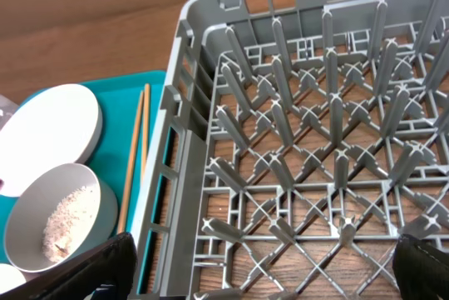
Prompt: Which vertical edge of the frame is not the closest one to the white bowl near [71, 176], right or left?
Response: right

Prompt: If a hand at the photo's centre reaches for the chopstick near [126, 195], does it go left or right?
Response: left

